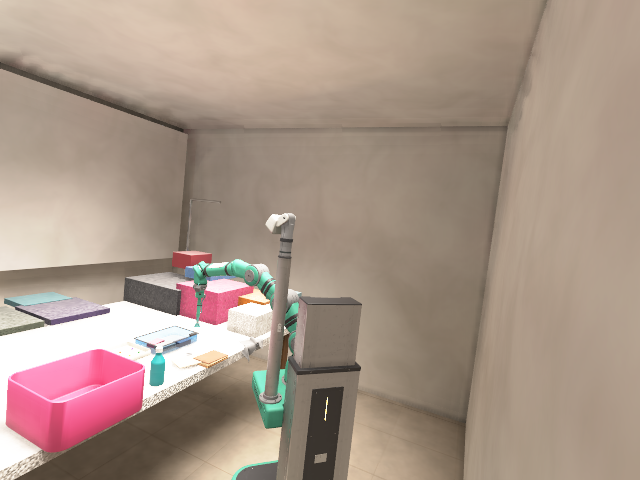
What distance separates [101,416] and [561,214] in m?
1.41

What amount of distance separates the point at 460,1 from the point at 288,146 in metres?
2.26

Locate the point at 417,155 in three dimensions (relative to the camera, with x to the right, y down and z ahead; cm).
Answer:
(81.5, -70.7, 284.8)

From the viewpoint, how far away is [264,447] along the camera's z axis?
2.19m

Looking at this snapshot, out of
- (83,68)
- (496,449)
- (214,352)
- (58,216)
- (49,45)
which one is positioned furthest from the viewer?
(58,216)

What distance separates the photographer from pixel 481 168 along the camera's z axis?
8.696 ft

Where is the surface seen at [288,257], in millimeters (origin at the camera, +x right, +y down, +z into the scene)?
(-119, 66, 1283)

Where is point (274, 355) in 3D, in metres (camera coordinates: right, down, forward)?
(-0.174, 0.442, 1.302)

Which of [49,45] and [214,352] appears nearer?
[214,352]

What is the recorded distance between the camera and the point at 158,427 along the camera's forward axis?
7.464 ft

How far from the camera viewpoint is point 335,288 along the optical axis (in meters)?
3.17

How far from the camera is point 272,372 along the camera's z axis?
1306 millimetres

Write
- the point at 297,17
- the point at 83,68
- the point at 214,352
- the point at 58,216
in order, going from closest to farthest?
the point at 297,17 → the point at 214,352 → the point at 83,68 → the point at 58,216

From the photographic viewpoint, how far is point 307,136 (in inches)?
128.57

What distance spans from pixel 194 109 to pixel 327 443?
9.440ft

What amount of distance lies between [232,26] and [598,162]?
165.7 centimetres

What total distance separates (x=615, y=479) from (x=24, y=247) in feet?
10.64

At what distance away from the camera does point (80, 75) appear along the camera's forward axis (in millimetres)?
2491

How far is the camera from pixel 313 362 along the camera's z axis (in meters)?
1.22

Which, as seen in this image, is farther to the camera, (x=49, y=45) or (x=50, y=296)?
(x=50, y=296)

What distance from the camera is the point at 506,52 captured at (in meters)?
1.56

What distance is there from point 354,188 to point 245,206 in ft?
3.96
